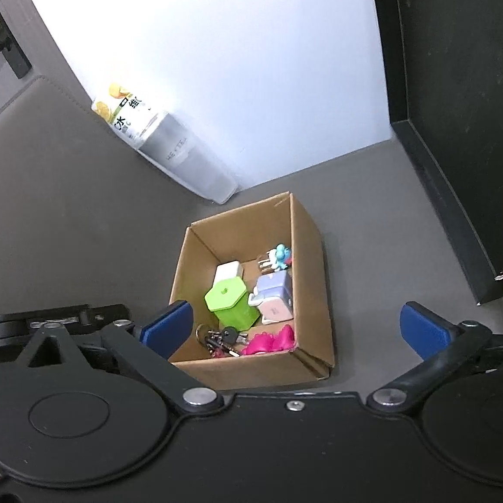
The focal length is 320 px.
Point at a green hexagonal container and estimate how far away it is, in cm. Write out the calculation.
Pixel: (227, 298)
Edges: (219, 281), (243, 330)
Size in the image = √((243 - 219)² + (330 - 281)²) = 55 px
True size ≈ 6.9 cm
Distance from the camera = focal length × true size / size in the image = 320 × 6.9 / 55 = 40.1 cm
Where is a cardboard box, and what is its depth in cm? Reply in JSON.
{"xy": [244, 233], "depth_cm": 43.1}
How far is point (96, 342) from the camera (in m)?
0.080
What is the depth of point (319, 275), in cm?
37.9
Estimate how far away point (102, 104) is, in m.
0.443
